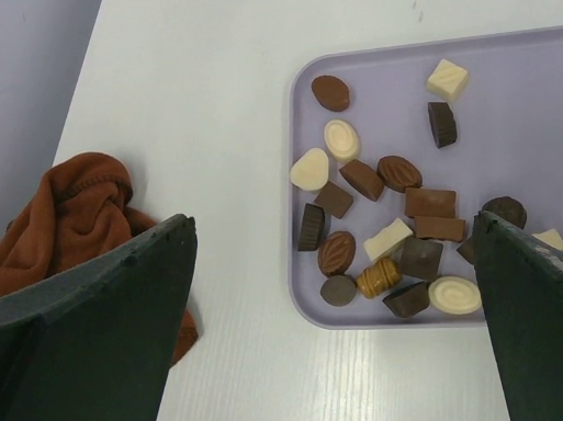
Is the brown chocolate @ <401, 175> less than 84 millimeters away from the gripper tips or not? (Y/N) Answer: N.
